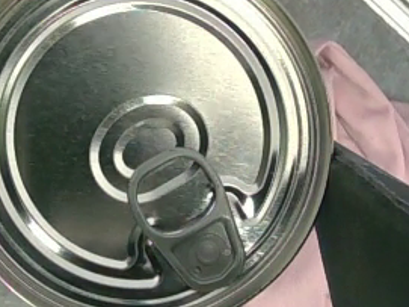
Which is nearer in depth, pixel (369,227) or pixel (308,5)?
pixel (369,227)
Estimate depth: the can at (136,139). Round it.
5 in
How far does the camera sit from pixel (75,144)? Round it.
5 in
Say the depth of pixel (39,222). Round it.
5 in
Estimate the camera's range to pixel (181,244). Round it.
5 in
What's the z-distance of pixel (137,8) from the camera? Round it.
5 in
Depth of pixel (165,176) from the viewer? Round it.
5 in
